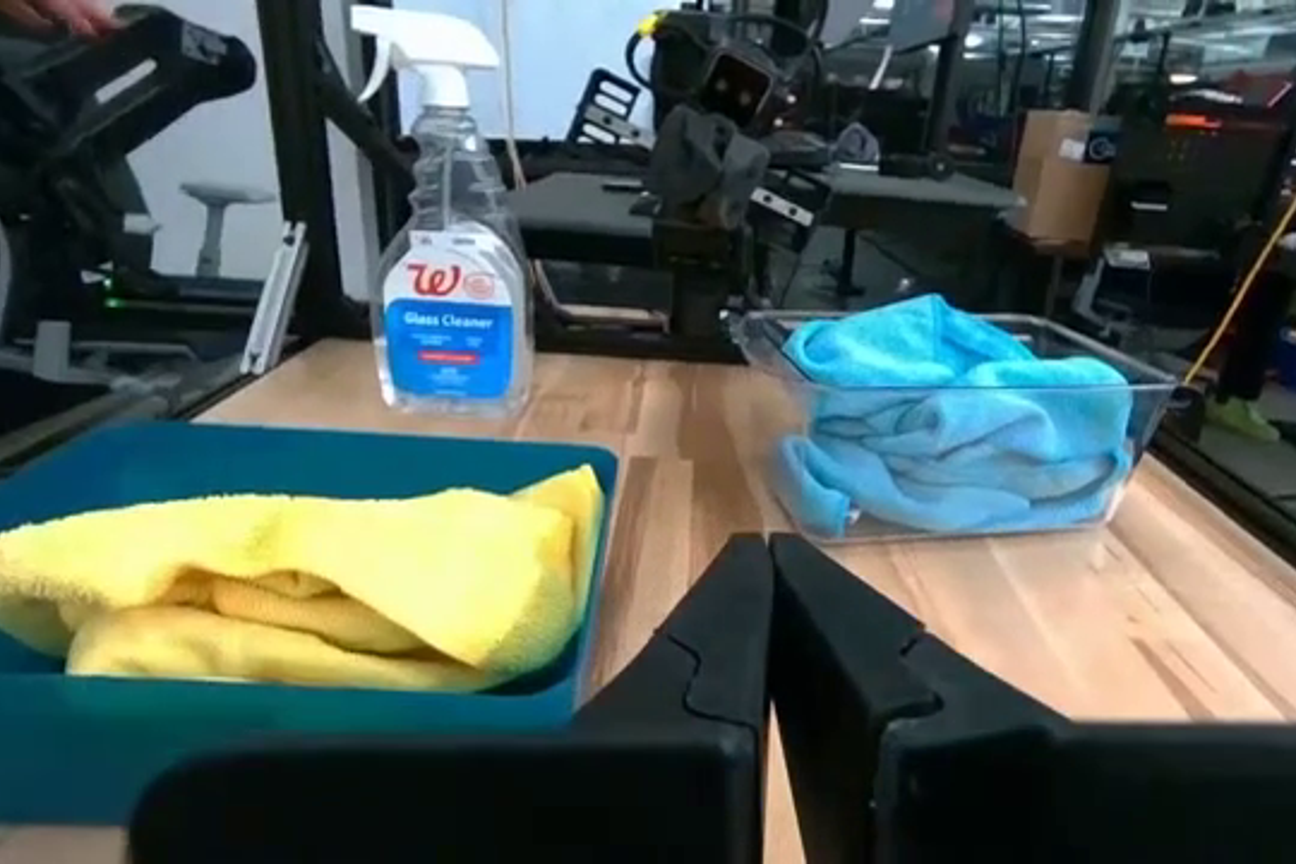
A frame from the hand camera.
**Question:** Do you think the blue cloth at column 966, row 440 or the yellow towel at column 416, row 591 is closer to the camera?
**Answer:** the yellow towel

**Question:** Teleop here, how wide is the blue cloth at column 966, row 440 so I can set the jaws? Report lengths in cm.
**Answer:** 19.4 cm

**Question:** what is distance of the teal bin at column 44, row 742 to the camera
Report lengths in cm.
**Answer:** 23.5 cm

